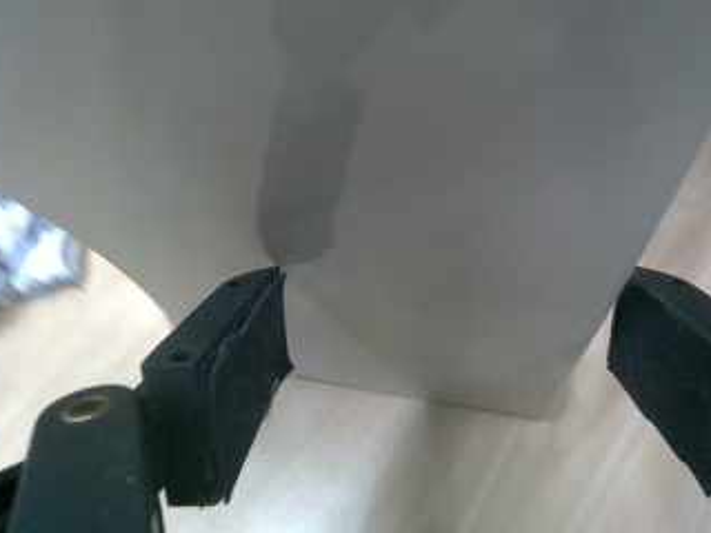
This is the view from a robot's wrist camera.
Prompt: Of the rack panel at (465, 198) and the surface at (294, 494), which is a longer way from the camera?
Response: Looks like the surface at (294, 494).

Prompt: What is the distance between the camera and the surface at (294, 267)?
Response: Roughly 10.4 centimetres.

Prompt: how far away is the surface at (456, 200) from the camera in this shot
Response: It's roughly 7.6 centimetres from the lens.

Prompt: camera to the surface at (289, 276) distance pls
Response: Roughly 10.8 centimetres from the viewpoint.

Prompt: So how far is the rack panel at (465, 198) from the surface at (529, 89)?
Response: Around 2.1 centimetres.

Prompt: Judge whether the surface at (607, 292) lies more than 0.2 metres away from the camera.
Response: No

